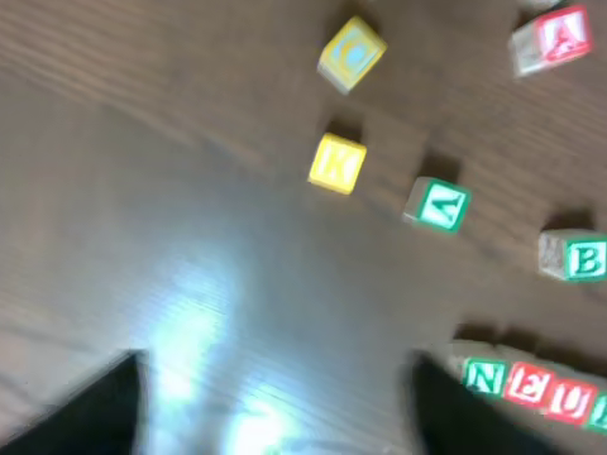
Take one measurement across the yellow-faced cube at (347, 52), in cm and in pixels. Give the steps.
Real size ≈ 2.9 cm
Edges: (333, 39), (367, 70)
Apparent size = √((367 - 333)² + (70 - 39)²) = 46 px
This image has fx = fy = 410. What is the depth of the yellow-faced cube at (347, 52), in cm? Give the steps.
Depth = focal length · real size / apparent size = 410 · 2.9 / 46 = 25.8 cm
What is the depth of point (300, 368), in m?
0.33
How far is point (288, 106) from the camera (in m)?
0.30
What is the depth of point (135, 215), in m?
0.31
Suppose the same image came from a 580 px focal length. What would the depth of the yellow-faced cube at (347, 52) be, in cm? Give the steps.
Depth = focal length · real size / apparent size = 580 · 2.9 / 46 = 36.6 cm
